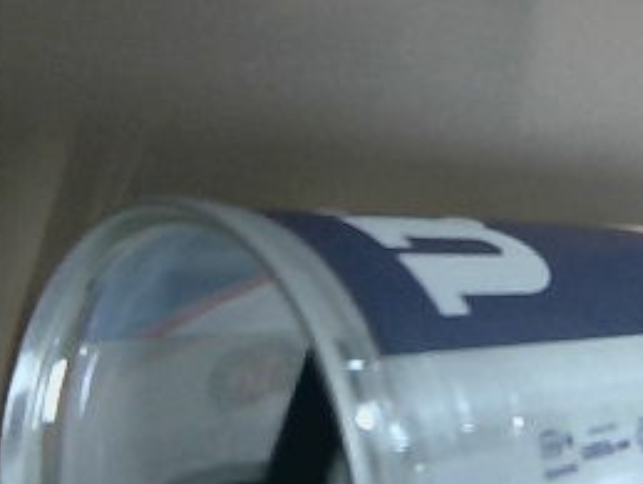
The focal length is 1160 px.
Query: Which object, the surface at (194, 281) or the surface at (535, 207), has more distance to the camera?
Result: The surface at (535, 207) is further.
